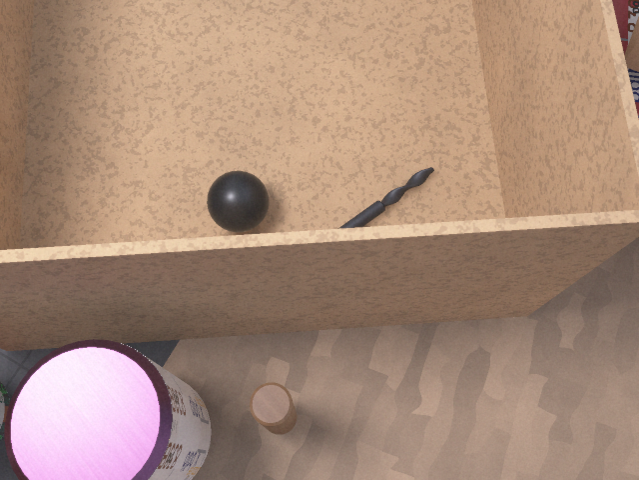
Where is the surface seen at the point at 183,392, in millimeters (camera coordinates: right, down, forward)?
(-63, 70, 332)

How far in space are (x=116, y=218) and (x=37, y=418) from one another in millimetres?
172

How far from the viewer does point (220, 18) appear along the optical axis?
475 mm

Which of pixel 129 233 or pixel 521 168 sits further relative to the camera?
pixel 129 233

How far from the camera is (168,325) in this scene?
14.70 inches

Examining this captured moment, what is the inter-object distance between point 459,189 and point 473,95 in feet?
0.215

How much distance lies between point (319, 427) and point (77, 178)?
8.23 inches

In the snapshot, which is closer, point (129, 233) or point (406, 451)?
point (406, 451)

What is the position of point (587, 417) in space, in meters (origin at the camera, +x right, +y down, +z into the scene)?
(0.150, 0.099, 0.403)

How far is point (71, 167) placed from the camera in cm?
44.2

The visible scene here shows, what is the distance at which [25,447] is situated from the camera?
27.8 cm

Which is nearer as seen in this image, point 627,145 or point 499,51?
point 627,145

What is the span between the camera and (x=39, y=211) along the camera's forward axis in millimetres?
434

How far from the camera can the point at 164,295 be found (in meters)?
0.312

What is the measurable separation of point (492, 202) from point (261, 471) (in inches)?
8.16

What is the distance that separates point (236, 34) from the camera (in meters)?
0.472

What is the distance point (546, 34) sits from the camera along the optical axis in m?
0.346
